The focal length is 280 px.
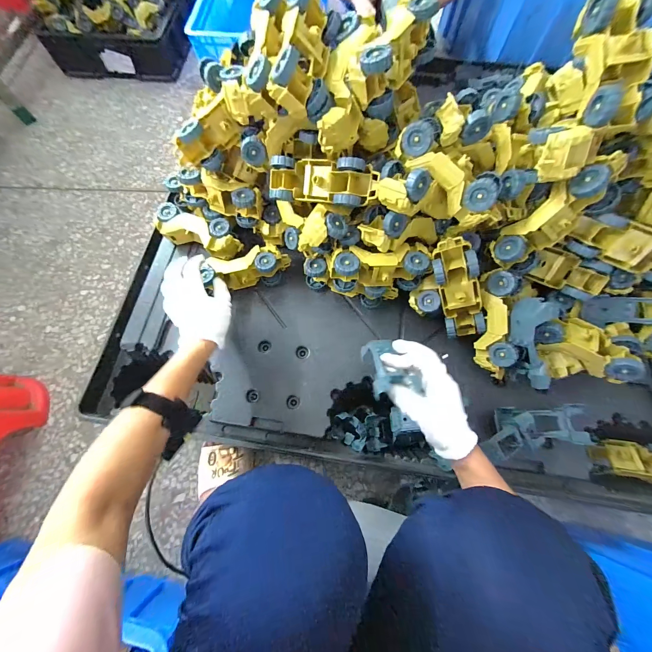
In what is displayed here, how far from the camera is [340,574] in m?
0.20

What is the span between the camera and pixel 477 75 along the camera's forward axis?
2.438 ft

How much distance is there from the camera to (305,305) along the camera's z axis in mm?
547

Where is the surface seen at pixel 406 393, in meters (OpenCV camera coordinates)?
(0.099, 0.083, 0.347)

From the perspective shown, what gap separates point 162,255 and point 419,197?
1.649 feet

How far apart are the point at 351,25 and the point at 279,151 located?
0.585ft

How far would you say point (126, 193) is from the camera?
0.80 meters

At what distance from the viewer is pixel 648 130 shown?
0.35m

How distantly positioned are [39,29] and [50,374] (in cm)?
108.5

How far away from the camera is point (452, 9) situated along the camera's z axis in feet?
2.95

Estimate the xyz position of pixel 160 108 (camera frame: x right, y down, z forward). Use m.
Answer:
(-0.546, -0.717, 0.932)

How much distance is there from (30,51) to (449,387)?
164.7cm

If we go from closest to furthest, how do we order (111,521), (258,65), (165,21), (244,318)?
(111,521) < (258,65) < (244,318) < (165,21)

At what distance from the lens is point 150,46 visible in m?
0.89

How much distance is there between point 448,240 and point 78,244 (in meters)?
0.91

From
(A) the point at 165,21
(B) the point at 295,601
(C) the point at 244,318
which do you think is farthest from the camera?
(A) the point at 165,21

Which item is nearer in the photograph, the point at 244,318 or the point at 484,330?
the point at 484,330

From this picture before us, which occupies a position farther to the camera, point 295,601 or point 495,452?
point 495,452

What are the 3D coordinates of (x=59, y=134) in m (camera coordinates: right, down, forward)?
(-0.824, -0.592, 0.876)

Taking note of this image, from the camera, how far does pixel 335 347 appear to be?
20.40 inches

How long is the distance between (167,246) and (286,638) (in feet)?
2.05

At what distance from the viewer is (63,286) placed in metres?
0.70
